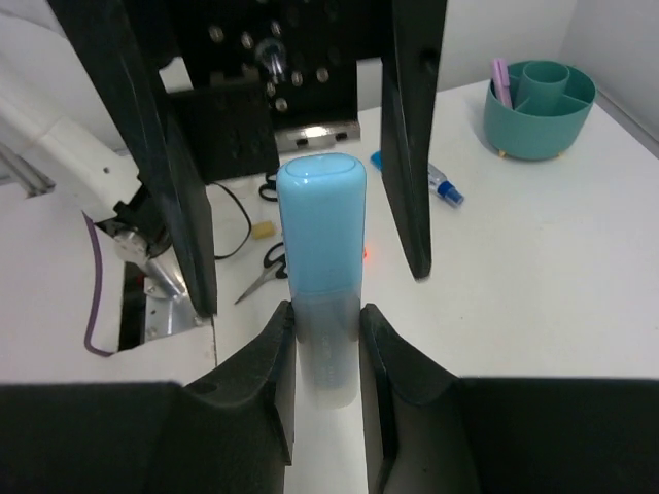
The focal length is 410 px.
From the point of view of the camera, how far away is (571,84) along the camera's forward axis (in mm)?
596

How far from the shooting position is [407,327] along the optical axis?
49.6 centimetres

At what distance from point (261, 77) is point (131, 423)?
6.16 inches

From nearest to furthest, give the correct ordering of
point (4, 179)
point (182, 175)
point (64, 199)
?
point (182, 175) < point (64, 199) < point (4, 179)

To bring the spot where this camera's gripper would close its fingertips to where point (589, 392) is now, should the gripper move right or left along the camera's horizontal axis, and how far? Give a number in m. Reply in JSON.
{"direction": "right", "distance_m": 0.023}

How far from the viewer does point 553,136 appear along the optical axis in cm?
57.7

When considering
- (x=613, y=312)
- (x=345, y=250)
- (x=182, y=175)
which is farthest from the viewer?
(x=613, y=312)

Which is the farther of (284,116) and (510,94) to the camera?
(510,94)

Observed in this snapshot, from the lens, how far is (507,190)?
1.989 feet

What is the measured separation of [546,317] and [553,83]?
12.79 inches

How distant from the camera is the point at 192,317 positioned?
20.92 inches

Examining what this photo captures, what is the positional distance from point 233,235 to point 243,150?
1.473 ft

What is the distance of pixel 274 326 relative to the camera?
11.7cm

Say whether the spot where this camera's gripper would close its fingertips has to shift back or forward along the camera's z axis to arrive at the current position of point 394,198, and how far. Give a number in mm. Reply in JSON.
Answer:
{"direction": "forward", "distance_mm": 29}

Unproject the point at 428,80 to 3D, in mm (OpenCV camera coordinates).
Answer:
(35, -63, 149)

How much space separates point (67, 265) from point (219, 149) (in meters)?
0.569

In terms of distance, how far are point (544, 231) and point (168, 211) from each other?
540mm

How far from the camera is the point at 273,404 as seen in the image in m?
0.078

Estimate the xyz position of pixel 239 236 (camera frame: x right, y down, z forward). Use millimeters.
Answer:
(-143, -21, 611)

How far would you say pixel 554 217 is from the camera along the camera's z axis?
56.8 centimetres

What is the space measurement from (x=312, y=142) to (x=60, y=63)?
0.675 metres

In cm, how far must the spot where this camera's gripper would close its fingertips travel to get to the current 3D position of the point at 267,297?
40.6

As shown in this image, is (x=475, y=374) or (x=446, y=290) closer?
(x=475, y=374)

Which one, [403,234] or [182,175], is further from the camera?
[403,234]

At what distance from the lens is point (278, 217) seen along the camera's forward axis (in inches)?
24.57

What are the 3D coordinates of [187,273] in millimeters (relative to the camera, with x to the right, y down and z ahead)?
(-53, 8, 145)

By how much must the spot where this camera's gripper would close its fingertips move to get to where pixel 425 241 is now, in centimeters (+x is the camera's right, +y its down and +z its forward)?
(3.8, -2.7, 1.0)
